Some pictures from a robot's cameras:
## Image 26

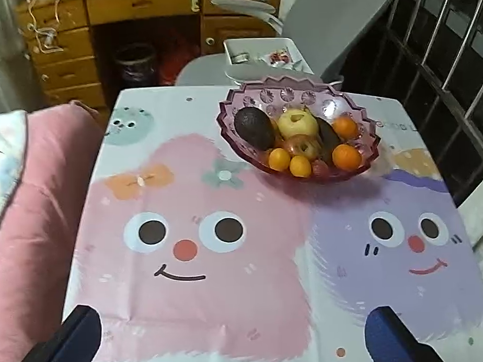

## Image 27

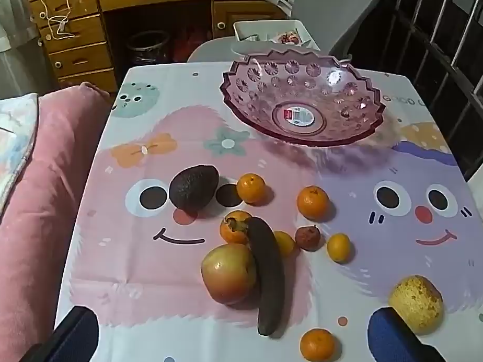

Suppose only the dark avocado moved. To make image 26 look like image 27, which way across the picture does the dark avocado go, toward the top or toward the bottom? Toward the bottom.
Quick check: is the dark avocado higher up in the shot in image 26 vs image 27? Yes.
